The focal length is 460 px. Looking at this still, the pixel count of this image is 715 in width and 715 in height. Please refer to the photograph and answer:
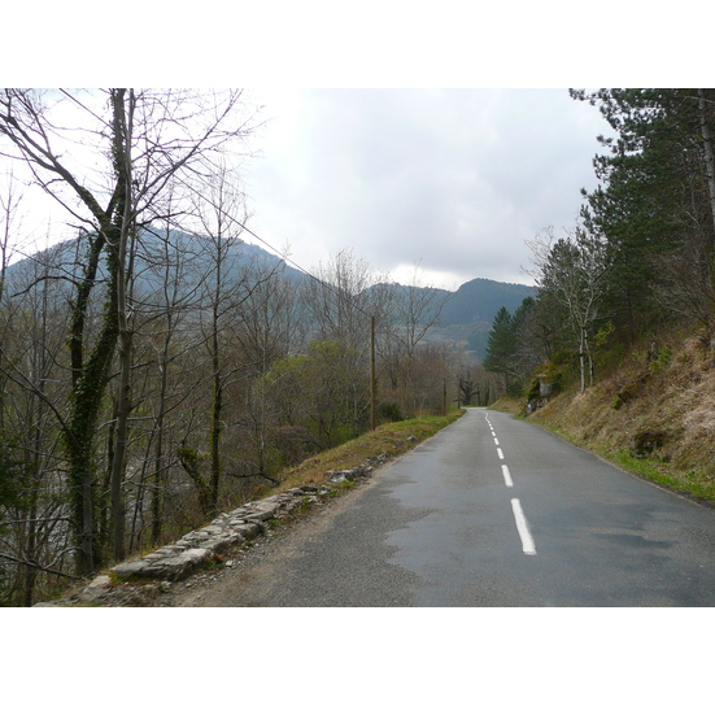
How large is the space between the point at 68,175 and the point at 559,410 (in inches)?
1059

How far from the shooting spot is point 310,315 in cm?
3476

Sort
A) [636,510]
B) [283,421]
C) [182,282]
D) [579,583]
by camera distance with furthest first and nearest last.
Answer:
[283,421]
[182,282]
[636,510]
[579,583]

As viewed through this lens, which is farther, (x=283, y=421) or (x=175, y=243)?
(x=283, y=421)

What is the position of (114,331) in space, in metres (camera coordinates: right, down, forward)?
(-5.88, -0.63, 11.36)

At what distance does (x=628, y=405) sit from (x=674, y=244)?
7.66m

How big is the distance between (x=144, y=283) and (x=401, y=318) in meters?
28.6

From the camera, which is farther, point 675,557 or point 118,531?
point 118,531

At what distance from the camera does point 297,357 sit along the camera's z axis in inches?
1007

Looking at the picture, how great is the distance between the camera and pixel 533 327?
46.9m

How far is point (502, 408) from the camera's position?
196 feet

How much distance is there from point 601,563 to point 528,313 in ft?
167

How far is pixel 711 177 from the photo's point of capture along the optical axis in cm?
1346

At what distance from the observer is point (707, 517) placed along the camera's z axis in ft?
20.6

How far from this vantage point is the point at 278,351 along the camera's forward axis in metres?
26.3

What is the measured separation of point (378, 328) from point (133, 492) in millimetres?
22625

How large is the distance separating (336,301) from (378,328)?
422cm

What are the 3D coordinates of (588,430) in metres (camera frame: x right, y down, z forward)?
(8.39, 2.63, 16.78)

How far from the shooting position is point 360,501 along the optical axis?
8150 mm

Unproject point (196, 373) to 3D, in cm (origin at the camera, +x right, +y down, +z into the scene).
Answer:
(-717, 68, 2087)

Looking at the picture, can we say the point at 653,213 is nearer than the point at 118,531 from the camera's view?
No

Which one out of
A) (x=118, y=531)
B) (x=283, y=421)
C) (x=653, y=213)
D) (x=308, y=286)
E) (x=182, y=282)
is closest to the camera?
(x=118, y=531)

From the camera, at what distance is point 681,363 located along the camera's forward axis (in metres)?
13.7
